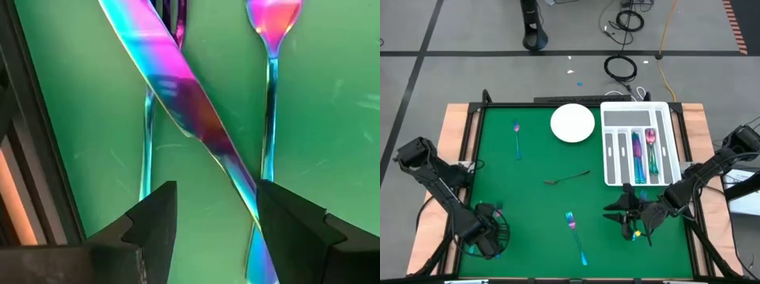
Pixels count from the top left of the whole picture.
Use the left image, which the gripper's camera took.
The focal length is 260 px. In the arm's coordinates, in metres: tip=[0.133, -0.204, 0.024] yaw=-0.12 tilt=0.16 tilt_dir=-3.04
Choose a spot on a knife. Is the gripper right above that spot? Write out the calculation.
Knife: pixel (190, 121)
Spot straight below the gripper: (219, 170)
Error right in the picture ≈ -0.014 m
Error up in the picture ≈ 0.024 m
Picture right, in the arm's axes = (cos(yaw), sin(yaw)) = (cos(-0.12), sin(-0.12)) = (0.993, -0.120)
Picture up, in the arm's axes = (-sin(yaw), cos(yaw)) = (0.120, 0.993)
Move = error right × picture right + error up × picture up = -0.014 × (0.993, -0.120) + 0.024 × (0.120, 0.993) = (-0.011, 0.026) m
Goal = tip + move = (0.133, -0.204) + (-0.011, 0.026) = (0.122, -0.178) m
Distance to move = √((-0.011)² + 0.026²) = 0.028 m
Lined up (within 0.02 m)? 0.028 ≥ 0.02, so no
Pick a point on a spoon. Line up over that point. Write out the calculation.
Spoon: pixel (271, 97)
Spot straight below the gripper: (219, 170)
Error right in the picture ≈ 0.021 m
Error up in the picture ≈ 0.036 m
Picture right, in the arm's axes = (cos(yaw), sin(yaw)) = (cos(-0.12), sin(-0.12)) = (0.993, -0.120)
Picture up, in the arm's axes = (-sin(yaw), cos(yaw)) = (0.120, 0.993)
Move = error right × picture right + error up × picture up = 0.021 × (0.993, -0.120) + 0.036 × (0.120, 0.993) = (0.025, 0.033) m
Goal = tip + move = (0.133, -0.204) + (0.025, 0.033) = (0.158, -0.171) m
Distance to move = √(0.025² + 0.033²) = 0.041 m
Already lined up (within 0.02 m)? 0.041 ≥ 0.02, so no
